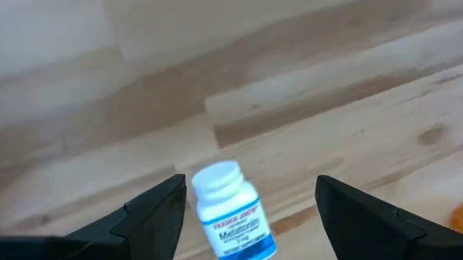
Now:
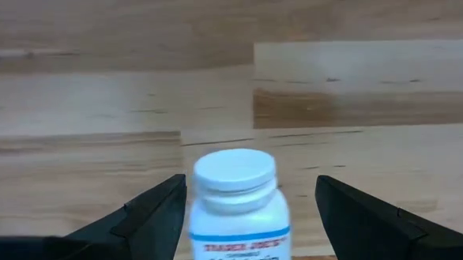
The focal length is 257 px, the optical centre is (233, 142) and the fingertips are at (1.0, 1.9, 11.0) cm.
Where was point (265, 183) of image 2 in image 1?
[236, 177]
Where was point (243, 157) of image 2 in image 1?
[218, 167]
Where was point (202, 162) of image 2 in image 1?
[195, 178]
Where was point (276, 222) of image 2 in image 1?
[249, 197]
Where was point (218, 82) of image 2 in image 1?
[189, 128]
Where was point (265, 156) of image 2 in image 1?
[231, 163]
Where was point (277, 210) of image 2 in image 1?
[248, 190]
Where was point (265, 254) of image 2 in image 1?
[249, 218]
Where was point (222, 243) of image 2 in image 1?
[223, 221]
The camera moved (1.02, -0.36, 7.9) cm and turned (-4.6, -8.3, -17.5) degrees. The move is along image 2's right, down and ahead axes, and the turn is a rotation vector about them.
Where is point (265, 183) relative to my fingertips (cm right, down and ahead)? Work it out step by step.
Same point in image 1: (236, 177)
Lens distortion: small
Without the rotation = (236, 177) rotated by (4.6, 8.3, 17.5) degrees = (265, 162)
Disparity in y = 162 - 183 = -21 px
Pixels from centre = 162 - 142 = 20 px
Depth = (focal length · move down - pixels from centre · move ahead) / disparity = (257 · (-0.36) - 20 · 7.9) / (-21) = (-92.52 - 158) / (-21) = -250.52 / (-21) = 11.9 cm
Right of the camera = (x - centre x) · depth / focal length = (265 - 233) · 11.9 / 257 = 1.5 cm
Down from the camera = (y - centre y) · depth / focal length = (183 - 142) · 11.9 / 257 = 1.9 cm
Offset = (right, down, depth) - fingertips = (1.5, 1.9, 11.9) - (1.0, 1.9, 11.0) = (0.5, 0.0, 0.9) cm
Between the fingers? maybe
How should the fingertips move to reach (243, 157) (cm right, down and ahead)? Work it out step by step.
Same point in image 1: (218, 167)
Lens distortion: small
Without the rotation = (218, 167) rotated by (4.6, 8.3, 17.5) degrees = (251, 147)
Disparity in y = 147 - 157 = -10 px
Pixels from centre = 147 - 142 = 5 px
Depth = (focal length · move down - pixels from centre · move ahead) / disparity = (257 · (-0.36) - 5 · 7.9) / (-10) = (-92.52 - 39.5) / (-10) = -132.02 / (-10) = 13.2 cm
Right of the camera = (x - centre x) · depth / focal length = (243 - 233) · 13.2 / 257 = 0.5 cm
Down from the camera = (y - centre y) · depth / focal length = (157 - 142) · 13.2 / 257 = 0.8 cm
Offset = (right, down, depth) - fingertips = (0.5, 0.8, 13.2) - (1.0, 1.9, 11.0) = (-0.5, -1.1, 2.2) cm
Between the fingers? no
